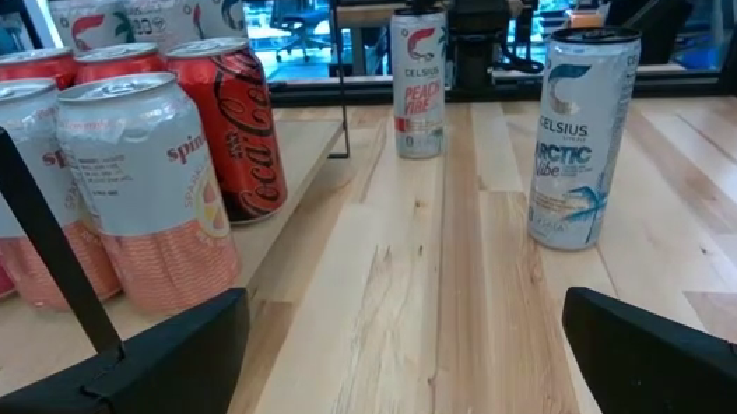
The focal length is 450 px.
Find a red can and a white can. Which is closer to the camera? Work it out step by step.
Red can: at (129, 58), depth: about 28.6 cm
White can: at (418, 27), depth: about 46.1 cm
Compare the depths: 28.6 < 46.1
Closer: red can
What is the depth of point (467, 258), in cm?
37.6
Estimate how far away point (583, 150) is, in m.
0.322
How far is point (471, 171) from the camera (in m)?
0.509
